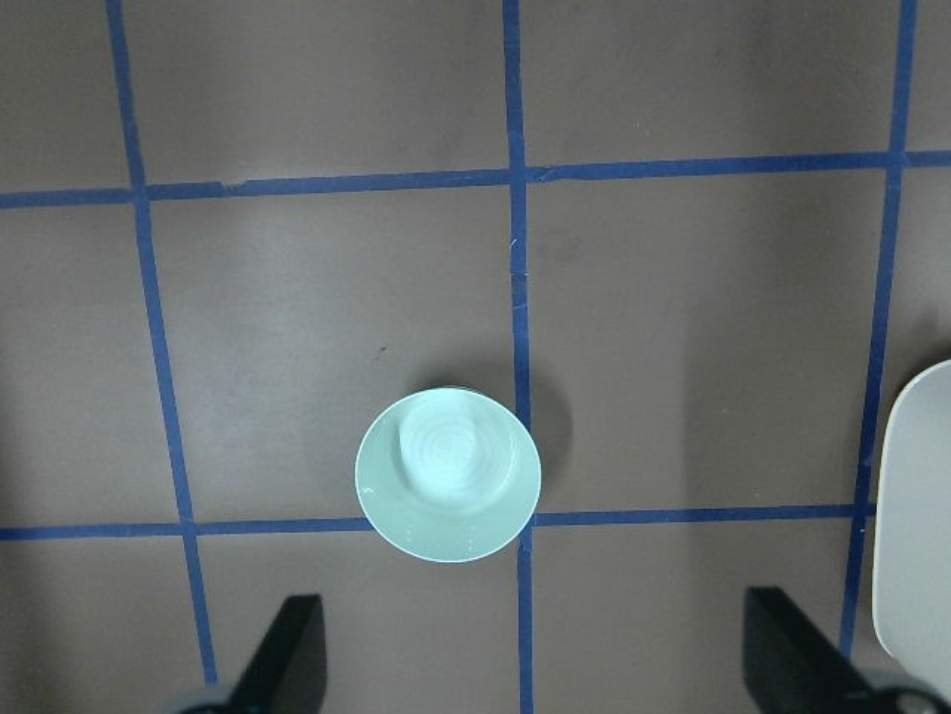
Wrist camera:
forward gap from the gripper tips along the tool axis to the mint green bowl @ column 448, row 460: 12.5 inches
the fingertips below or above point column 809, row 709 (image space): above
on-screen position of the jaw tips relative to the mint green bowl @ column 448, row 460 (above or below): below
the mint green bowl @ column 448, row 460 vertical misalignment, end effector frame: 2.0 inches down
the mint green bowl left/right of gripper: left
